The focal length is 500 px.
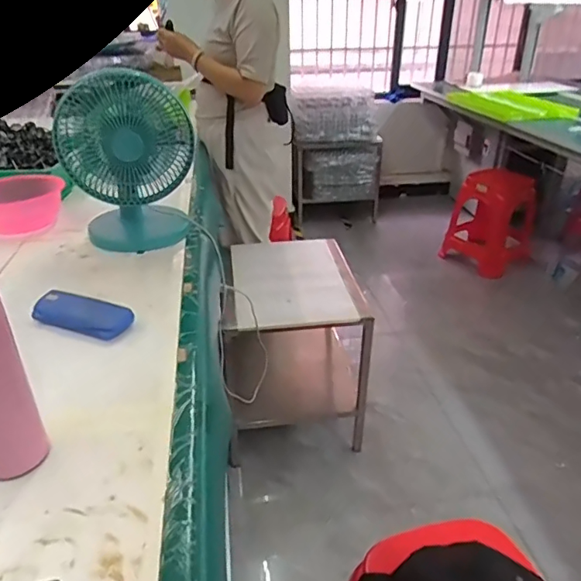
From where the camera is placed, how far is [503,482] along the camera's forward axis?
4.690 feet

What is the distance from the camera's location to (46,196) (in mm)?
1052

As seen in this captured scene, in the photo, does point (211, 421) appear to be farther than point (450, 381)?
No

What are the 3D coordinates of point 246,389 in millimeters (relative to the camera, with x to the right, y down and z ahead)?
(-111, 251, 1271)

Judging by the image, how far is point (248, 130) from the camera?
1535mm

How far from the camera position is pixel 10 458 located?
0.490 m

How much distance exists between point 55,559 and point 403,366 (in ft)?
4.977

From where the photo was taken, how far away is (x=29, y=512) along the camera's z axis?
47.0cm

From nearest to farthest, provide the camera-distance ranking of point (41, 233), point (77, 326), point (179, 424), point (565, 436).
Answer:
point (179, 424) < point (77, 326) < point (41, 233) < point (565, 436)

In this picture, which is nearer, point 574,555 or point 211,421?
point 211,421

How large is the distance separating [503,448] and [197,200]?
1154 mm

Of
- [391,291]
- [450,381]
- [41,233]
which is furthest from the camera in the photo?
[391,291]

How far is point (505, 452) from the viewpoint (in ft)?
4.924

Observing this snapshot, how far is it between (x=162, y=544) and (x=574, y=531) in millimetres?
1327

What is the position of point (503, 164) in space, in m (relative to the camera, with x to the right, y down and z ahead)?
(1.123, -0.665, 2.639)

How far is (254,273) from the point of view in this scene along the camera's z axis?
1.452 meters

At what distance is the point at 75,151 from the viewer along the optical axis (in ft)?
2.838

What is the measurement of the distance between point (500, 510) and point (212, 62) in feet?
4.913

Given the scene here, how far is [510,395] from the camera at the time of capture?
172.7 centimetres

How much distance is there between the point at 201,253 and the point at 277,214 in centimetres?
104.0

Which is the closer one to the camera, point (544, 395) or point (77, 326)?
point (77, 326)

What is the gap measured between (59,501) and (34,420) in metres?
0.085

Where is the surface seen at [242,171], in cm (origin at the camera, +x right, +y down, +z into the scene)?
(-15.0, -37.3, 157.0)
